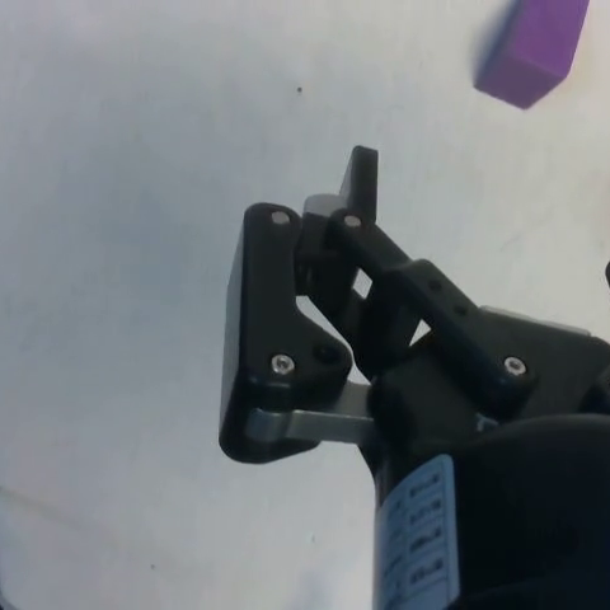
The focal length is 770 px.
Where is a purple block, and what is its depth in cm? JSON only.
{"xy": [531, 60], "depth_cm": 33.1}
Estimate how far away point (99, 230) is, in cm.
42.1
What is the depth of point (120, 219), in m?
0.416
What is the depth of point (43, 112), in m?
0.380
